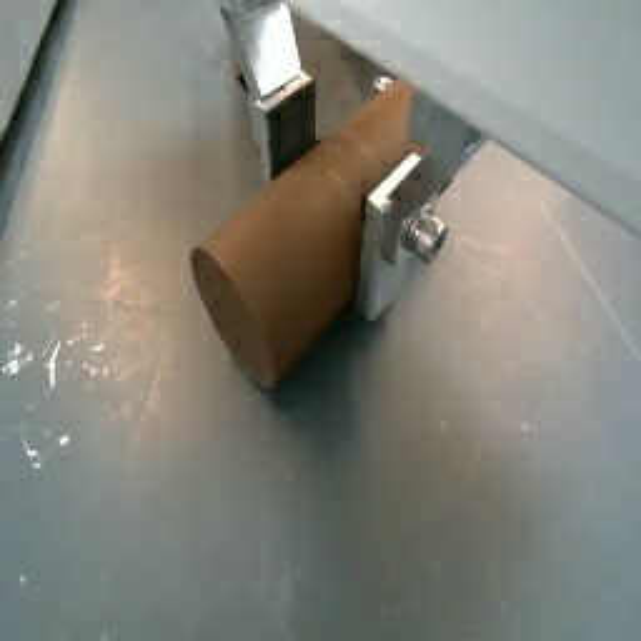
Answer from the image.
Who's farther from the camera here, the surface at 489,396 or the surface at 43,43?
The surface at 43,43
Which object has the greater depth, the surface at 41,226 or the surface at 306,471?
The surface at 41,226
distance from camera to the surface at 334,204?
Approx. 0.130 meters
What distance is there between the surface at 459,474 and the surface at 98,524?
Approx. 0.109 meters
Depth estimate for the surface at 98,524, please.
Approx. 0.115 meters
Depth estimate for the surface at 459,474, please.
Approx. 0.120 meters
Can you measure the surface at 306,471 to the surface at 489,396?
Approx. 0.065 meters
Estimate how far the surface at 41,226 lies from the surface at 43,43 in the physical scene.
Approx. 0.147 meters
